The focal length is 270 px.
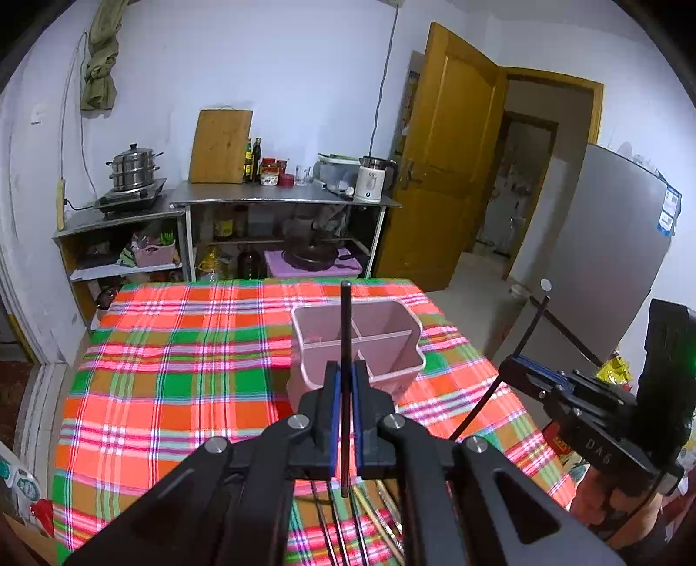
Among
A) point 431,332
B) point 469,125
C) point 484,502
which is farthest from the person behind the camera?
point 469,125

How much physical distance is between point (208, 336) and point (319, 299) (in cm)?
24.7

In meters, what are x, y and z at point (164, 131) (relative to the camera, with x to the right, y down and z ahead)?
(-1.003, -0.936, 1.022)

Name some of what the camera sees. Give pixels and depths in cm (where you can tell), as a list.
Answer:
- tablecloth [174,370]: 33.2 cm
- black chopstick [346,331]

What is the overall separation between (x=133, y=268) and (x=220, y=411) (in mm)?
1131

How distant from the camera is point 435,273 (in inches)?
80.90

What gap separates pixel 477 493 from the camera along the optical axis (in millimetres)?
47

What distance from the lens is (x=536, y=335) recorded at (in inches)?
37.69

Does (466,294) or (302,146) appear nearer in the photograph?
(302,146)

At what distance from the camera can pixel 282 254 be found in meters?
1.53

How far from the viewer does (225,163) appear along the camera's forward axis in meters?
1.25

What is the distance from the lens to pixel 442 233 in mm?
1829

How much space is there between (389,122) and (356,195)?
2.380 feet

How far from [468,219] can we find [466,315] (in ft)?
2.48

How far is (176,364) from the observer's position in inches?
13.47

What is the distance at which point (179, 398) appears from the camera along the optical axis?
29.9 cm

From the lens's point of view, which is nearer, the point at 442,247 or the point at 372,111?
the point at 372,111

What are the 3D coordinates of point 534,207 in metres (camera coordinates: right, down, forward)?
(2.084, -0.998, 2.261)
